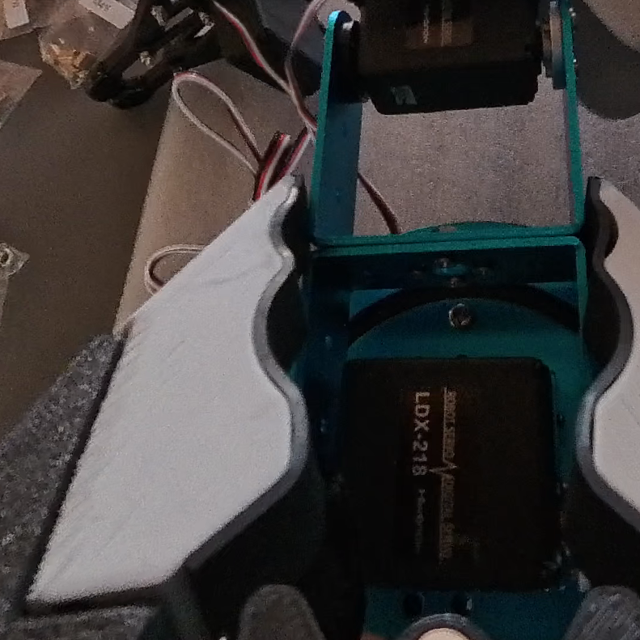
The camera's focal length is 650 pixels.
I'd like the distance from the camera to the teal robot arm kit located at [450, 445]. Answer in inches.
roughly 4.6 inches
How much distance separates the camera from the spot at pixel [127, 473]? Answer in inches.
roughly 3.1 inches
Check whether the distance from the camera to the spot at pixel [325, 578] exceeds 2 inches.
yes
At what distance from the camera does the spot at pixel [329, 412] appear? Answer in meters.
roughly 0.134 meters
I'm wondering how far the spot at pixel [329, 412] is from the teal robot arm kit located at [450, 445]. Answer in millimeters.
roughly 27 millimeters
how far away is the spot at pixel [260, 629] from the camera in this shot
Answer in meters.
roughly 0.063 meters
